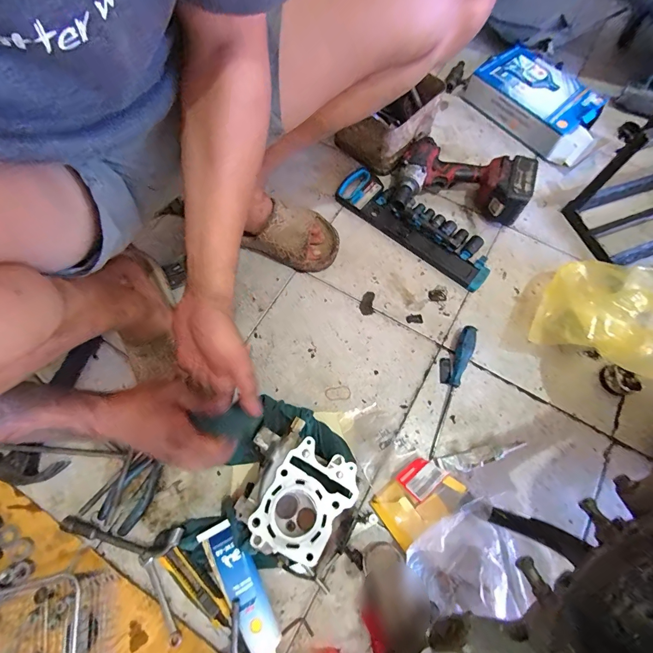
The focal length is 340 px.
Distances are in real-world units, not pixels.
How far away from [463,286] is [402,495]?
378mm

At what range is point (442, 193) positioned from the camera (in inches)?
27.95

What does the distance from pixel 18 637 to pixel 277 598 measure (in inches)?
13.30

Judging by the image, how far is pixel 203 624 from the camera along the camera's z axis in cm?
44.9

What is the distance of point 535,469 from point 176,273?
698 millimetres

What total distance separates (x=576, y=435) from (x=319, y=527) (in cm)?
44.6

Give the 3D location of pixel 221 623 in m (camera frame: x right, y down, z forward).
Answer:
(-0.137, 0.387, 0.437)

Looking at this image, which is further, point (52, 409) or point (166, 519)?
point (166, 519)

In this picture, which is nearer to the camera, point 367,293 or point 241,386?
point 241,386

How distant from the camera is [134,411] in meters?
0.34

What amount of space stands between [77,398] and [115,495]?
0.23 meters

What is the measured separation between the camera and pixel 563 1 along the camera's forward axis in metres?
0.68

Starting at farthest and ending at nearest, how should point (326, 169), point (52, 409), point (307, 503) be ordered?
1. point (326, 169)
2. point (307, 503)
3. point (52, 409)

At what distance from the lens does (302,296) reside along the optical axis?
2.033 feet

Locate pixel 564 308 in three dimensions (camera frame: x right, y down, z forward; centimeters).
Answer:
(38.8, -3.0, 54.8)

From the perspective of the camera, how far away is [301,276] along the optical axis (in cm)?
63.1

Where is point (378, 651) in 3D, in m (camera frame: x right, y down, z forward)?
(0.068, 0.421, 0.435)

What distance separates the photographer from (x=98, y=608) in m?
0.44

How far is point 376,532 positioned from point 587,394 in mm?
420

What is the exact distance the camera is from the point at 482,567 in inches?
17.80

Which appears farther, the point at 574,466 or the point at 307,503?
the point at 574,466

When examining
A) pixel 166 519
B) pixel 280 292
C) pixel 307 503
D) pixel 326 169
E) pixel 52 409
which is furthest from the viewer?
pixel 326 169

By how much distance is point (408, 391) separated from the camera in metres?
0.56
